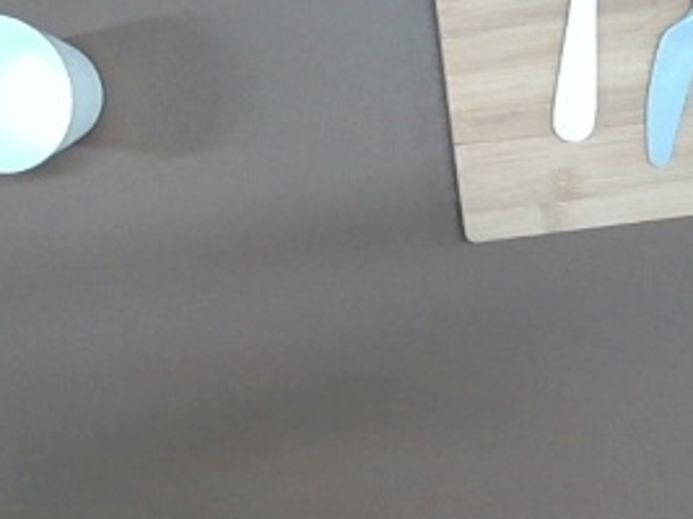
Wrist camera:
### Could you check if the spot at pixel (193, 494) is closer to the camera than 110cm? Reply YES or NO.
YES

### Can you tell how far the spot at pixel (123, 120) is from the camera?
59cm

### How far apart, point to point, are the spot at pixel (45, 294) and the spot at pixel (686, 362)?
38cm

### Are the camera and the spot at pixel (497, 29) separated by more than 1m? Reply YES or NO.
NO

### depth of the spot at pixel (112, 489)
62cm

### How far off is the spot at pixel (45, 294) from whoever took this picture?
61cm

